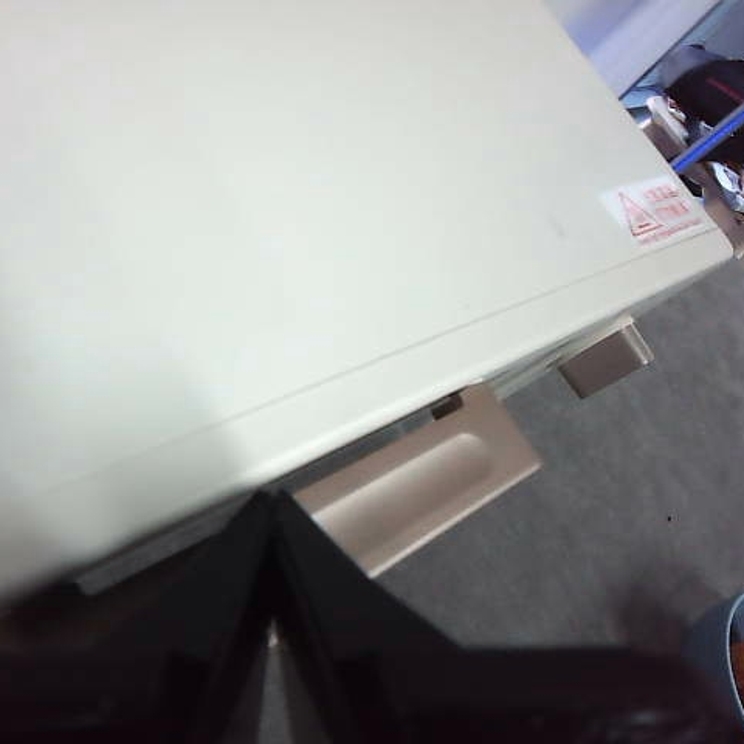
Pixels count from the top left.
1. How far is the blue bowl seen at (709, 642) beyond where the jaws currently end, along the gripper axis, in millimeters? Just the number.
212
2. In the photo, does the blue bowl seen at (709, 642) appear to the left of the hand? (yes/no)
No.
